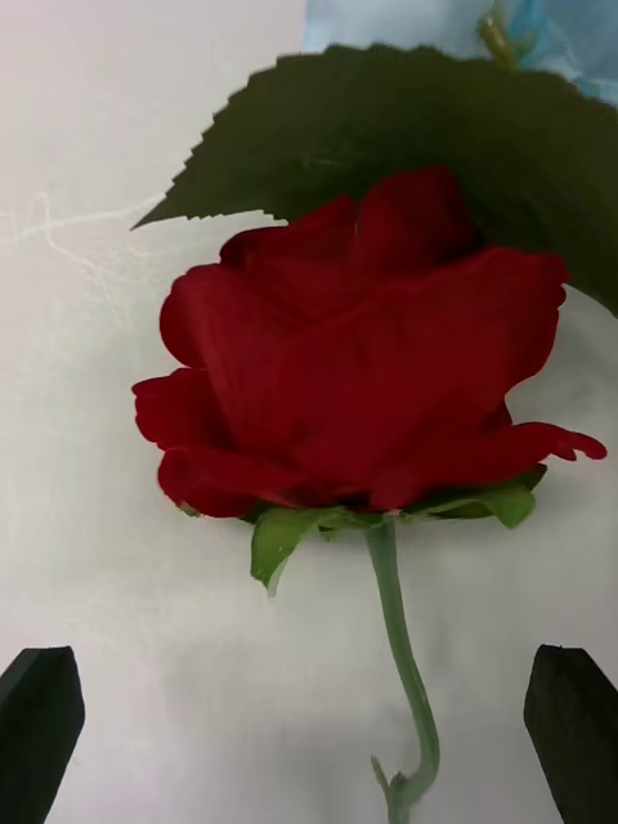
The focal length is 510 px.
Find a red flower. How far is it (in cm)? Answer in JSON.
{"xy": [392, 348], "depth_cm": 8.0}
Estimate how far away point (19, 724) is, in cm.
8.2
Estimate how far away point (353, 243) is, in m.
0.086
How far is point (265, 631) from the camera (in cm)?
15.2
